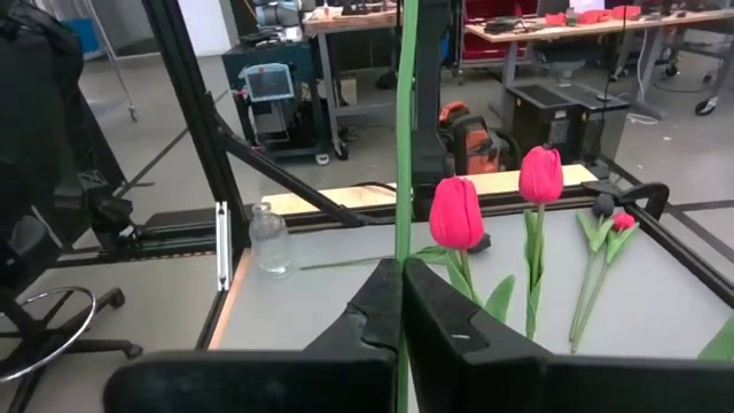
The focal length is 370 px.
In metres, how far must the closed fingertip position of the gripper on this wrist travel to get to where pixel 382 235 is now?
0.57

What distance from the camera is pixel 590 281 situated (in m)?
0.56

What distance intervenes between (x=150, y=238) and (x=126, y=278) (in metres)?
1.47

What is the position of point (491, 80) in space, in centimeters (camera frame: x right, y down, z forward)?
(134.5, -140.3, 405.1)

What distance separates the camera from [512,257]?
0.61m

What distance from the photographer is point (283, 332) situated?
534 mm

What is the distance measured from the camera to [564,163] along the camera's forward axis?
222.5cm

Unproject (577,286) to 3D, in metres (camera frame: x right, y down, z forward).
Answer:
(0.313, 0.116, 0.553)

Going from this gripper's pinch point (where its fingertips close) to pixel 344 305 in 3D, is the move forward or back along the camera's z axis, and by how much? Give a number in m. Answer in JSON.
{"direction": "forward", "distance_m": 0.455}

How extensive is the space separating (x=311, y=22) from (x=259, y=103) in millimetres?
662

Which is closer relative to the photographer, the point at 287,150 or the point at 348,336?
the point at 348,336

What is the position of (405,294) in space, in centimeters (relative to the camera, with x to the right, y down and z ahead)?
(0.9, 2.0, 8.7)

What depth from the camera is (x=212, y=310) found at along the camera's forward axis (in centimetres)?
58.1

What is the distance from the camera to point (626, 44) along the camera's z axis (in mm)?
3519

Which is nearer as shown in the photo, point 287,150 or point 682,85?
point 287,150

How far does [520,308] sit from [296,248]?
15.21 inches

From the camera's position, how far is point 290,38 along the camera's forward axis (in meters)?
2.44

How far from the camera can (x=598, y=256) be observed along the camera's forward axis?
0.60 meters

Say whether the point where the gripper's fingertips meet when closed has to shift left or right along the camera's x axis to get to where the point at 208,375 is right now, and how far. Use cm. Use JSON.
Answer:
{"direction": "left", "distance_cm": 2.6}

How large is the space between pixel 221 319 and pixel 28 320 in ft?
4.71

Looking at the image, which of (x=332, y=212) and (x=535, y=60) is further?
(x=535, y=60)

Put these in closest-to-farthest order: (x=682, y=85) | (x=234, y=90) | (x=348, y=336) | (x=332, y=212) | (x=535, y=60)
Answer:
(x=348, y=336) → (x=332, y=212) → (x=234, y=90) → (x=535, y=60) → (x=682, y=85)

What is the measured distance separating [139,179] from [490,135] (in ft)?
8.57

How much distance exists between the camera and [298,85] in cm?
264.1

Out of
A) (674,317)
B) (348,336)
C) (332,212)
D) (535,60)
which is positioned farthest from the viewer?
(535,60)

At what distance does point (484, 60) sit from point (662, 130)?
1856 millimetres

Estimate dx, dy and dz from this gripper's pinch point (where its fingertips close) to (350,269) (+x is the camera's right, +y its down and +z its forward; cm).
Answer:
(-4.2, 8.4, 52.0)
